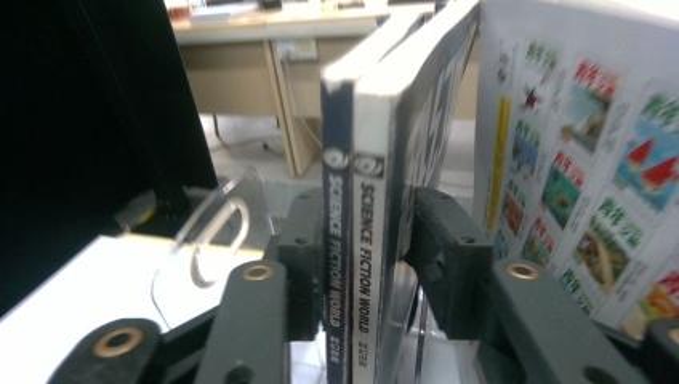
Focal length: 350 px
Point (24, 296) is at a depth of one hundred eleven centimetres.
Straight-line distance, point (175, 183) to point (236, 15): seventy-six centimetres.
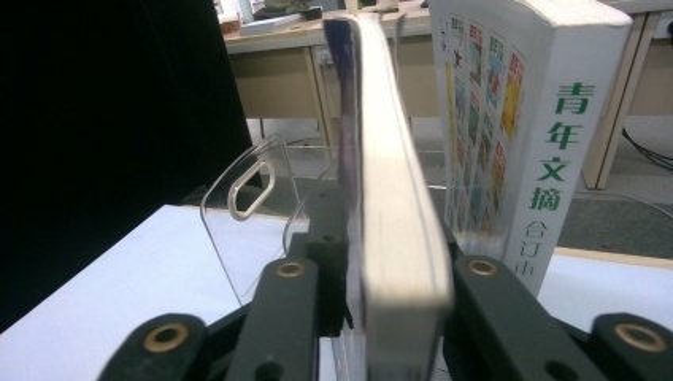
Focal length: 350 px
Point (543, 302) is at a depth of thirty-one centimetres.
Straight-line distance, point (510, 154) to point (196, 37): one hundred forty-one centimetres.
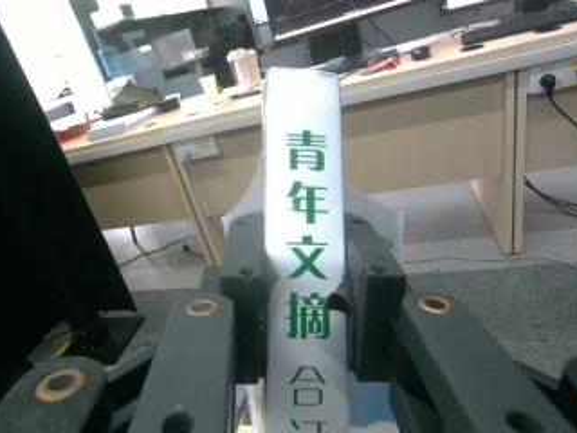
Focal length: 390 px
Point (174, 141) is at a depth of one hundred forty-four centimetres.
Straight-line distance, point (202, 44) to point (500, 33): three hundred forty-nine centimetres.
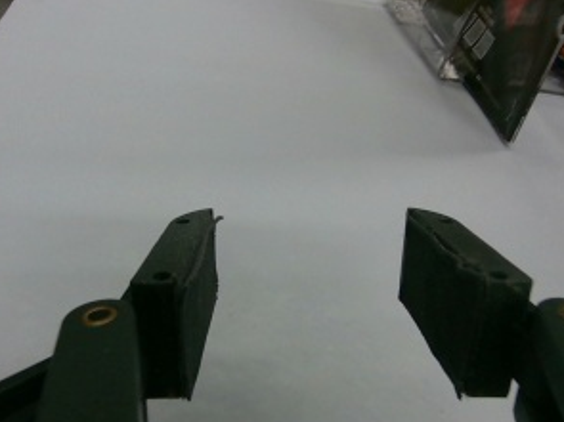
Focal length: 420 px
Point (182, 289) is at a depth of seven centimetres.
Straight-line distance, point (377, 417) to point (505, 283): eight centimetres.
